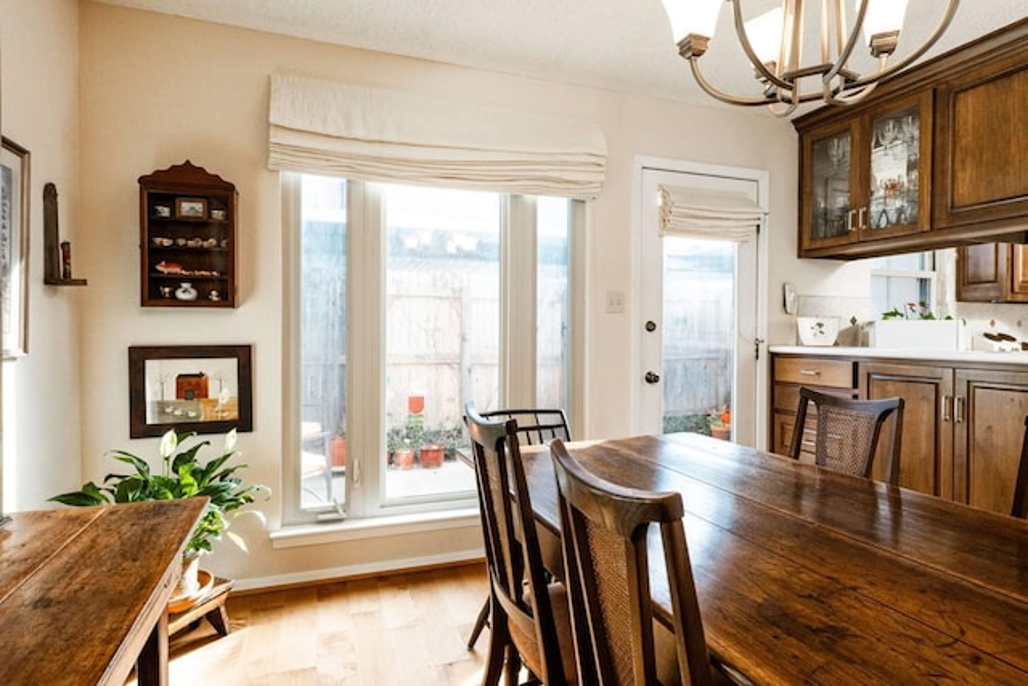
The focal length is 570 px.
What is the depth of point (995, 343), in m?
3.303
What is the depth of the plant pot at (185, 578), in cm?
197.1
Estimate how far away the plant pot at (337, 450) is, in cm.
260.5
